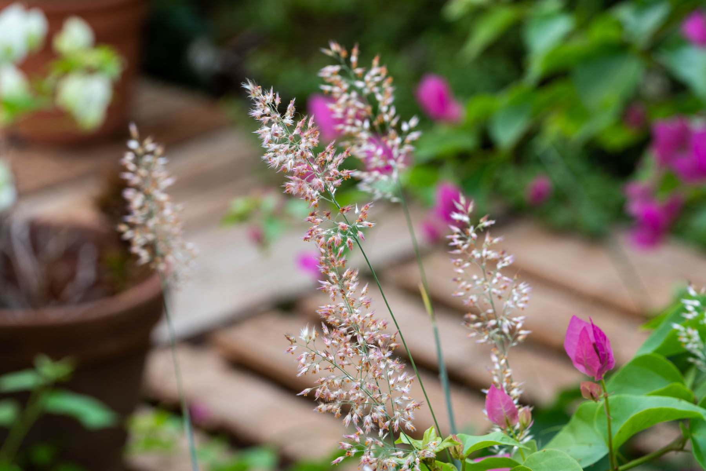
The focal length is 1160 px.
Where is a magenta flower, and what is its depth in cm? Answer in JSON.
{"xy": [589, 348], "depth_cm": 55.2}
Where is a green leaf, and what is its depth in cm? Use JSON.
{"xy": [645, 376], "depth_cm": 66.2}
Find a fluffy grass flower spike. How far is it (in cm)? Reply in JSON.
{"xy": [489, 294], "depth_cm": 57.2}
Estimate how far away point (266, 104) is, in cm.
52.4
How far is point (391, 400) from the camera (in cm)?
52.6
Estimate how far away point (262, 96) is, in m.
0.522
